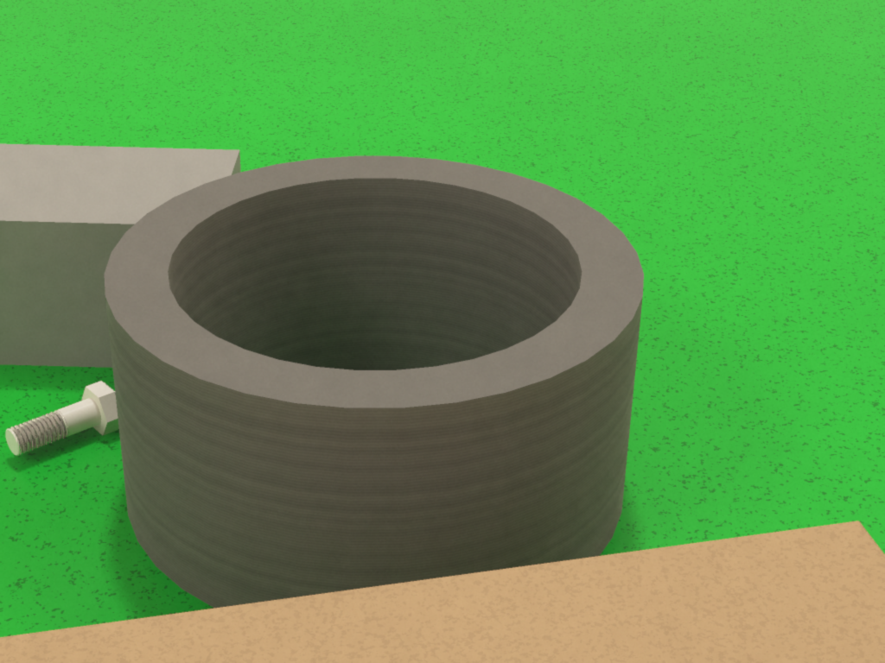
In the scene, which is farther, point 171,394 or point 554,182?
point 554,182

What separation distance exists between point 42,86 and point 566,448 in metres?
0.288

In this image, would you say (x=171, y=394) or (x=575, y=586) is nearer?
(x=575, y=586)

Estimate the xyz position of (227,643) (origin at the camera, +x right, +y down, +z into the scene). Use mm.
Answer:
(-29, 43, 210)

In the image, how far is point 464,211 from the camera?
31.5 cm

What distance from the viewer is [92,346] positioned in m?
0.338

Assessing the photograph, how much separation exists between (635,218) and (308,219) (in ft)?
0.407

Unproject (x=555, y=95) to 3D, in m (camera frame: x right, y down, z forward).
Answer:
(0.036, -0.075, 0.489)

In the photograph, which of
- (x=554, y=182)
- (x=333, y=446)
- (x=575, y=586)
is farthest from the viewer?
(x=554, y=182)

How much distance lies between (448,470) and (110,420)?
3.74 inches

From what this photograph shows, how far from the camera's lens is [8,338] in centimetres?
33.7

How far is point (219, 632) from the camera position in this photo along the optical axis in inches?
8.34

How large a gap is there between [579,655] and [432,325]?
132 millimetres

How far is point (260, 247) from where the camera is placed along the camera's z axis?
313 mm

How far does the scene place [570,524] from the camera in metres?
0.271

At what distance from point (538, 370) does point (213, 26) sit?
1.067 feet

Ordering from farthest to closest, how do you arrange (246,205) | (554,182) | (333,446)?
(554,182) → (246,205) → (333,446)

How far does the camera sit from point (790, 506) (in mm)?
301

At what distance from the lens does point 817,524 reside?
0.296 meters

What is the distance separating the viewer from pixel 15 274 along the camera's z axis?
12.97 inches

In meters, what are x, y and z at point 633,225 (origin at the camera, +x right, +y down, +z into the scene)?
(0.051, -0.028, 0.408)

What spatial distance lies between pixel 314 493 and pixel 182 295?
6.2 centimetres

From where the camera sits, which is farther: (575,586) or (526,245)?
(526,245)
